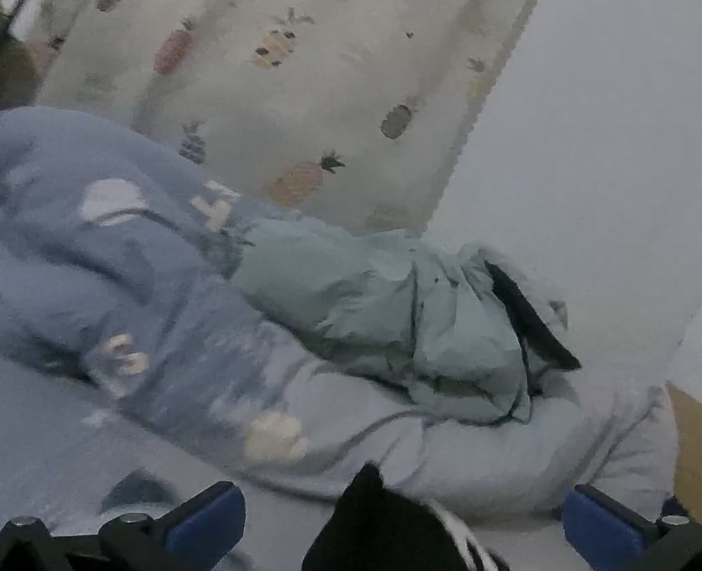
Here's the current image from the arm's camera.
Could you estimate how far the point at (567, 195) is from the camera, in cm? Roughly is fine. Number only.
=> 129
What depth would a depth sensor at the camera report for the point at (175, 318), in cm? Roughly is fine. Number only.
=> 65
Find the depth of the point at (307, 15). (Unit: cm) Roughly is fine. Number only.
=> 113
Which is further into the scene, the point at (362, 354) or the point at (204, 157)?
=> point at (204, 157)
How far from the point at (396, 48) is the point at (362, 354), in cm? Roughly is fine. Number only.
=> 84
Depth of the point at (396, 48) from the viewer, in cm? Roughly is fine. Number only.
=> 119
